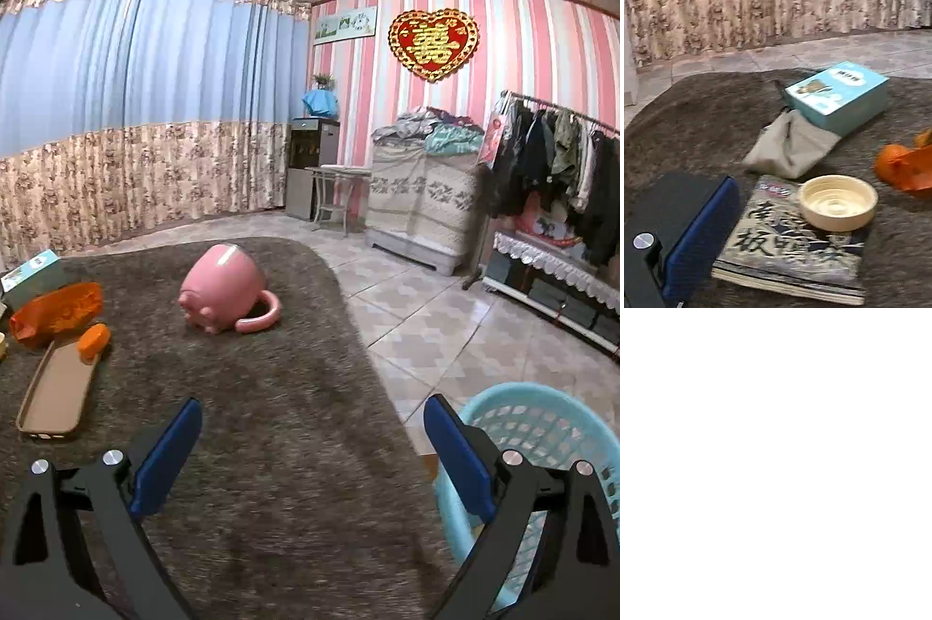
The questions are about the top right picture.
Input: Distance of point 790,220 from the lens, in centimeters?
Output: About 23.2 cm
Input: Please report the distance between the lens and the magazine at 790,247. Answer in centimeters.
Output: About 20.8 cm
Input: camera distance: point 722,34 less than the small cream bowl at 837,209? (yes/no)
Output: No
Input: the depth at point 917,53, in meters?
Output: About 2.065 m
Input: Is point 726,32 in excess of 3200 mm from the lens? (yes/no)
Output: No
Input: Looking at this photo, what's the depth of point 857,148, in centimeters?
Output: About 31.9 cm
